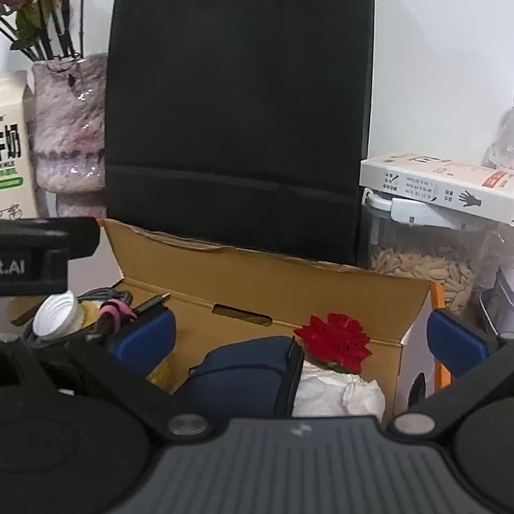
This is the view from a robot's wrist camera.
Query: one word, left or right: which side of the red rose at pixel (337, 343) is the box at pixel (511, 197) on in the picture?
Result: right
Query: The box at pixel (511, 197) remains still. In the picture, must the red rose travel down or up to get to it?
Result: up
Query: Can you confirm whether the red rose is wider than 4 inches? (yes/no)
Result: no
